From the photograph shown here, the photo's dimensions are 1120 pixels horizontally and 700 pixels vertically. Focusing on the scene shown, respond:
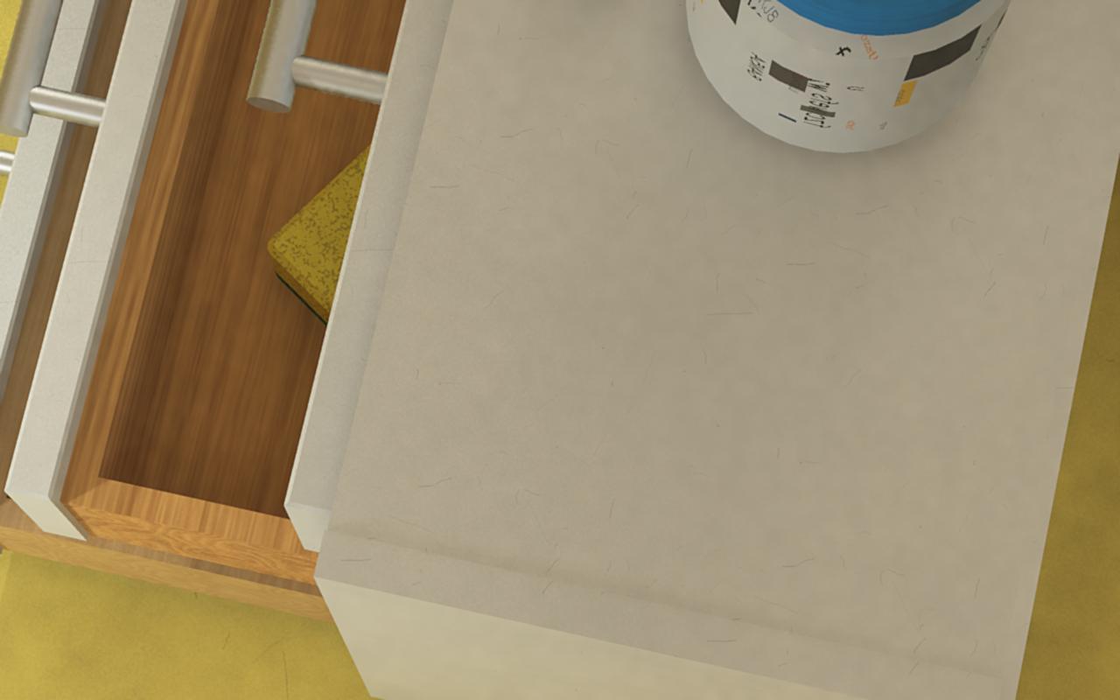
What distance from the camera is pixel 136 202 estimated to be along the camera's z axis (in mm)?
826

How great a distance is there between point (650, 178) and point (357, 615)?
0.415 ft

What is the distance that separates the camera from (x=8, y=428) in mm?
897

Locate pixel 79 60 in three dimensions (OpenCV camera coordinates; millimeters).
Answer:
(-136, -82, 907)

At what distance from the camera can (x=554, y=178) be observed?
0.718m

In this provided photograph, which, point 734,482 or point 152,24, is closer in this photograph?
point 734,482

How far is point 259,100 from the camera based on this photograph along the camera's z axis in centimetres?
76.7

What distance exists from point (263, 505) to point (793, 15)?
27.8 cm

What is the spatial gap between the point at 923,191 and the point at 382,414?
0.131m

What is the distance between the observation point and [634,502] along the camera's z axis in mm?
703

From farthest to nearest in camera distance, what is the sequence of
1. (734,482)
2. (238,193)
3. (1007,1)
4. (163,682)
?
(163,682)
(238,193)
(734,482)
(1007,1)

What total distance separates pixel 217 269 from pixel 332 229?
46mm

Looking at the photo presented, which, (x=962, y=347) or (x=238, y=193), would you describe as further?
(x=238, y=193)

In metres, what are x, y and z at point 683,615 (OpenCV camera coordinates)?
(0.027, 0.058, 0.697)

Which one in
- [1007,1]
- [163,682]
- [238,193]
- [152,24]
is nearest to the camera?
[1007,1]

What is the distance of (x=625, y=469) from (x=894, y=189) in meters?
0.088

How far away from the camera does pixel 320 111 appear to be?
88.8 cm

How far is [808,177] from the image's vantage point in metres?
0.719

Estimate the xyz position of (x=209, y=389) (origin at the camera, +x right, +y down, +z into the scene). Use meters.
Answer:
(-0.095, 0.011, 0.871)

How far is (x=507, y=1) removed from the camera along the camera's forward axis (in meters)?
0.727

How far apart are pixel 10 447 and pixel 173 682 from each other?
0.098 metres

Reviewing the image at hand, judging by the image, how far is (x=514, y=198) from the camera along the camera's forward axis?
71.7cm
